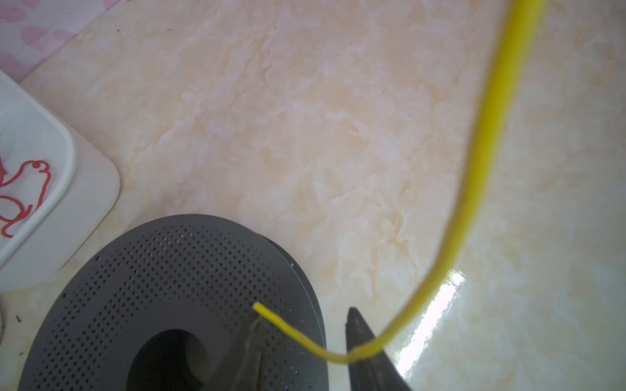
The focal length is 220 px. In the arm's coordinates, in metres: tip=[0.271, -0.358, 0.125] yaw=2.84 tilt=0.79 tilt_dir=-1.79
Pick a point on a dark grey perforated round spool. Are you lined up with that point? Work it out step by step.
Dark grey perforated round spool: at (183, 273)
Where the gripper would land if lowered vertically: (309, 306)
Offset right in the picture ≈ -0.087 m
Offset up in the picture ≈ 0.019 m
Picture right, in the arm's axes = (cos(yaw), sin(yaw)) = (cos(2.84), sin(2.84)) = (-0.955, 0.297)
Picture up, in the arm's axes = (-sin(yaw), cos(yaw)) = (-0.297, -0.955)
Move = offset right × picture right + offset up × picture up = -0.087 × (-0.955, 0.297) + 0.019 × (-0.297, -0.955) = (0.077, -0.044) m
Goal = tip + move = (0.271, -0.358) + (0.077, -0.044) = (0.348, -0.402) m
Distance to move = √(0.077² + (-0.044)²) = 0.089 m
Lined up (within 0.02 m)? 0.089 ≥ 0.02, so no
